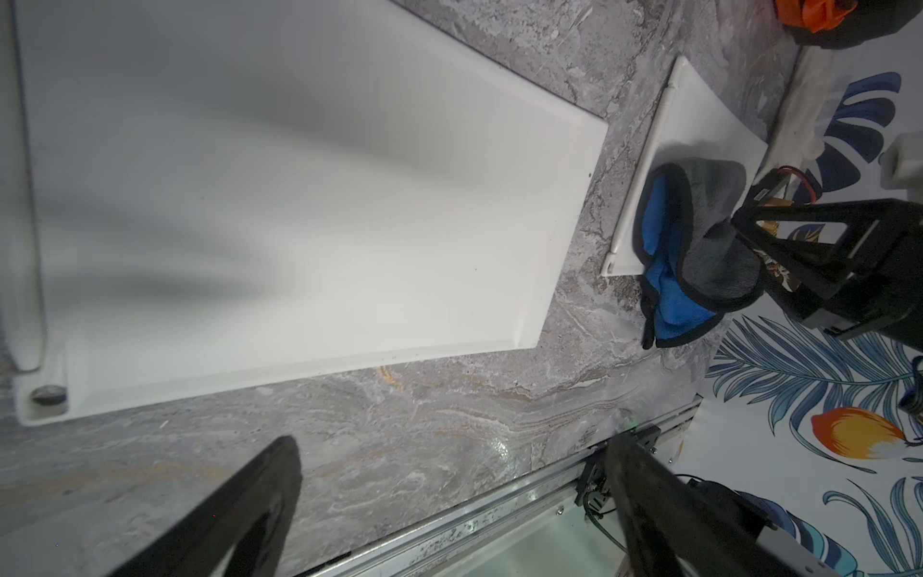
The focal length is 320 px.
### If this photo were turned upside down, would the smaller white slab near (700,109) show up to the left or right of the larger white slab near (299,200)?
A. left
B. right
A. left

### In the camera image, with column numbers increasing rightward, does the larger white slab near (299,200) have a larger or smaller column number than the gripper?
A. smaller
B. larger
A. smaller

### Pulling the cloth near (664,289) toward the side edge of the photo it's closest to: right or left?
A. right
B. left
A. right

### If the two objects were slid sideways until they lined up along the camera's line of sight, which would be blocked from view, the smaller white slab near (700,109) or the larger white slab near (299,200)?
A. the larger white slab
B. the smaller white slab
B. the smaller white slab

### Which way should the camera turn, left or right, for the cloth near (664,289) to leave the frame before whatever is at the centre of the current view does?
A. right
B. left
B. left

### If the robot turned its wrist camera as little as possible so that the smaller white slab near (700,109) ended up dead centre, would it turn left or right?
A. right
B. left
A. right

